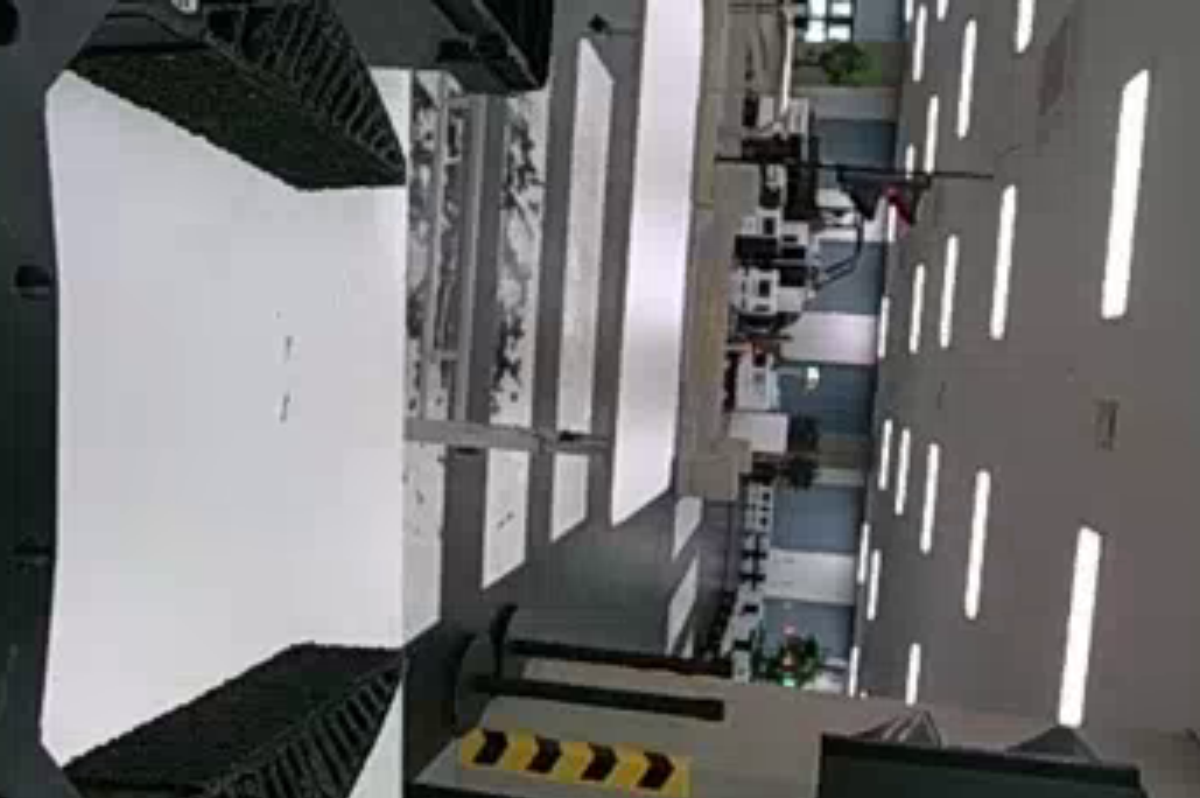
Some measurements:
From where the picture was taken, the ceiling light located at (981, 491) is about 6518 mm away.
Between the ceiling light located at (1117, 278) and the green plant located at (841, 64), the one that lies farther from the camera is the green plant.
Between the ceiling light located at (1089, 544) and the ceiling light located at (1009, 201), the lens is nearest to the ceiling light located at (1089, 544).
